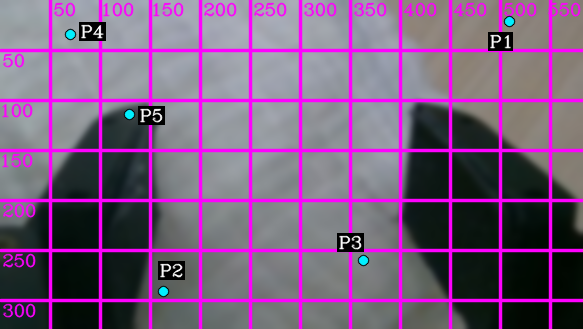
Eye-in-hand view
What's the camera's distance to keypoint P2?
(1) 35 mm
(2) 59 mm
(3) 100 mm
3
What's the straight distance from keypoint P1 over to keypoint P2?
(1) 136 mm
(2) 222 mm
1
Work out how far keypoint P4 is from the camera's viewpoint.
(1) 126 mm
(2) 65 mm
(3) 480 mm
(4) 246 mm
1
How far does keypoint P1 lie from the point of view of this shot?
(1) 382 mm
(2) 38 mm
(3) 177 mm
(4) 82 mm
3
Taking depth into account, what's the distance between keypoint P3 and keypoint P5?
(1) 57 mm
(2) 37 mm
1
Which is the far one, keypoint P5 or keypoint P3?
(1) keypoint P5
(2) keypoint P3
2
